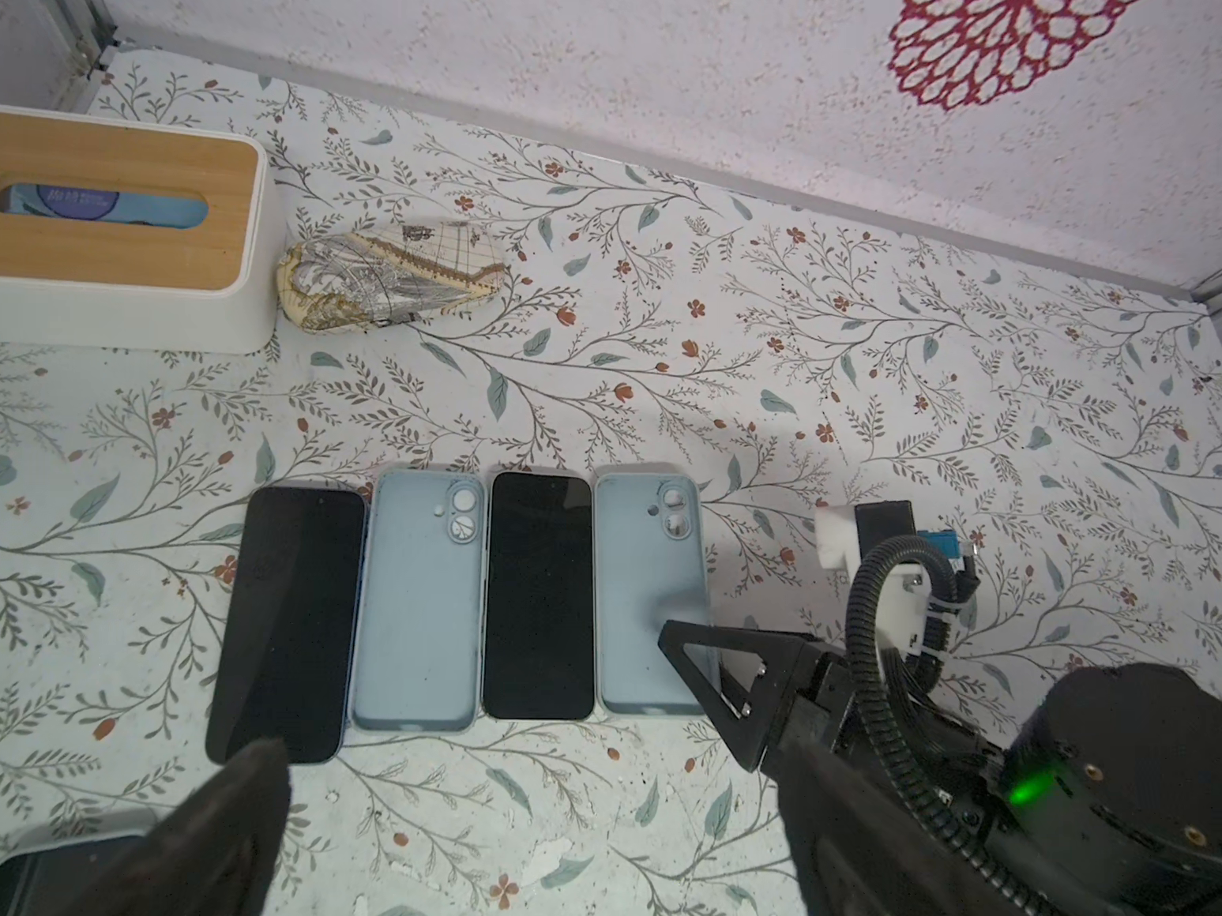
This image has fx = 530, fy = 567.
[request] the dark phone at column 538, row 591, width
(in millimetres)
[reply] Approximately 70 mm
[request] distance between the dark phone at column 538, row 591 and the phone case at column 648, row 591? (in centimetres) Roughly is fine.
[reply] Approximately 8 cm
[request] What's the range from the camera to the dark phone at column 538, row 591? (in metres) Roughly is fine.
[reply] Approximately 0.34 m
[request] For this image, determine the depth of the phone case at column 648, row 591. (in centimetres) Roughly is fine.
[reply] Approximately 36 cm
